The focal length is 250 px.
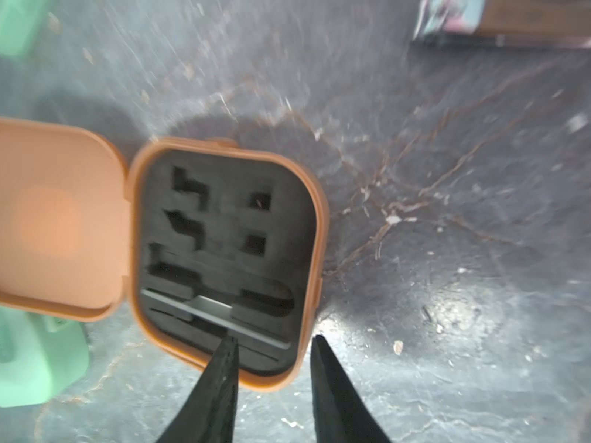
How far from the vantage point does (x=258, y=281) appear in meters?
0.123

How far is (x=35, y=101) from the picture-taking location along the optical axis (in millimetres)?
163

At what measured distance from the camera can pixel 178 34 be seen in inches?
5.06

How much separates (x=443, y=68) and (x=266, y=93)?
75mm

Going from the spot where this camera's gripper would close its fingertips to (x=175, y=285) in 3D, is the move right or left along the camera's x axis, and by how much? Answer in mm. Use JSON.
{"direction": "left", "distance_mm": 58}

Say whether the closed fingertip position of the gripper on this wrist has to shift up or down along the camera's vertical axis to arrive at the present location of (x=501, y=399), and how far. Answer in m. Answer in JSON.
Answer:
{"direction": "down", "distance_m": 0.020}

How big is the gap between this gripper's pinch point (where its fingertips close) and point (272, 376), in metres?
0.038

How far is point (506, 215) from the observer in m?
0.102

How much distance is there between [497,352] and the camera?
0.359ft

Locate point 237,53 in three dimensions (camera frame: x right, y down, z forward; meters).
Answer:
(-0.030, -0.079, 0.122)

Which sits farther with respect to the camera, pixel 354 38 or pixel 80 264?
pixel 80 264

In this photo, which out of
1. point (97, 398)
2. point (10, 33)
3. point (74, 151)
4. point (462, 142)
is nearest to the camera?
point (462, 142)

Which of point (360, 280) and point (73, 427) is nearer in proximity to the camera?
point (360, 280)

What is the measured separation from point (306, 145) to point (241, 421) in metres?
0.155

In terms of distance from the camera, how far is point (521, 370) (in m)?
0.108

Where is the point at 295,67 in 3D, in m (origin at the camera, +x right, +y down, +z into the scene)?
(0.000, -0.068, 0.116)

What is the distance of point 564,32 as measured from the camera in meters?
0.087

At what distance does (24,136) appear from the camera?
0.398 ft

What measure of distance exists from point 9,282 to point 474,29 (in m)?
0.262

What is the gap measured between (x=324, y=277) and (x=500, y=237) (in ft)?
0.235

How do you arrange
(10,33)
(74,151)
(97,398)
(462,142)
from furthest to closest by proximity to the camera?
(97,398) > (10,33) > (74,151) > (462,142)

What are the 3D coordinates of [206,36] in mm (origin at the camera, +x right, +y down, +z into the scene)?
(-47, -91, 125)

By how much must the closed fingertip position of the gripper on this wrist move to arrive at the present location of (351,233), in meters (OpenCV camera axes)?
(0.033, -0.044, 0.023)

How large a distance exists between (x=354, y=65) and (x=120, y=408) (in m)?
0.264

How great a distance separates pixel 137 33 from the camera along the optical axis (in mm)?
134

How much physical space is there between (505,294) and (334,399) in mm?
84

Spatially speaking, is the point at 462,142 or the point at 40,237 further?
the point at 40,237
